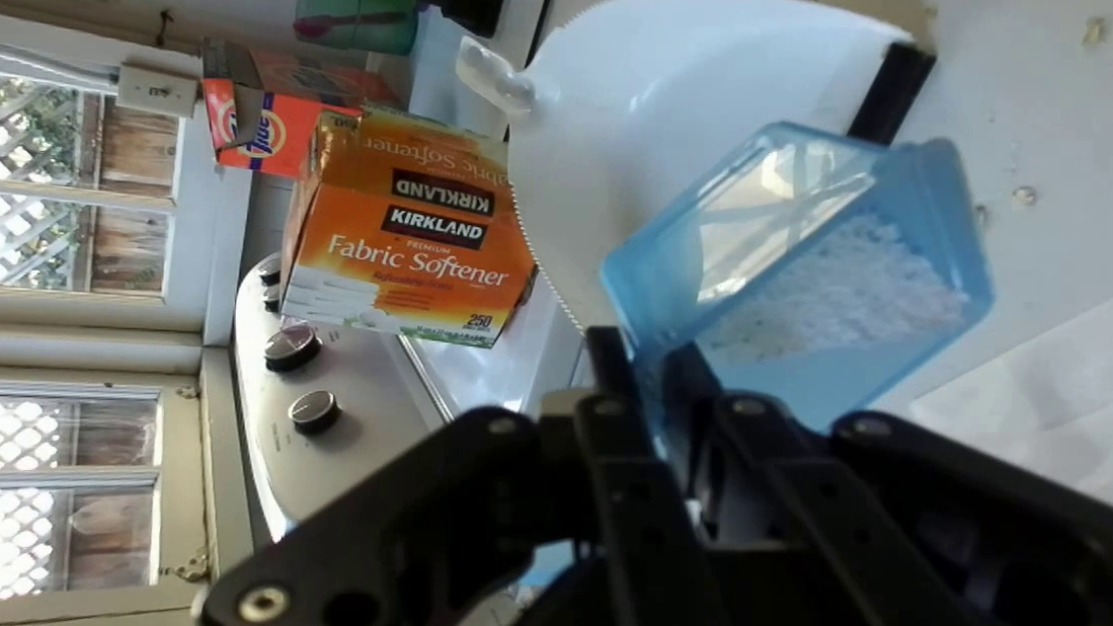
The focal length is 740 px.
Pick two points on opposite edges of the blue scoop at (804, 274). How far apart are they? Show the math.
True span ≈ 7.3 cm
Edges: (624, 334), (975, 219)
Span in pixels = √((975 - 624)² + (334 - 219)²) = 369 px
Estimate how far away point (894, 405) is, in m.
0.31
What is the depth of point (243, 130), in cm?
85.2
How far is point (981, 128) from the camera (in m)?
0.28
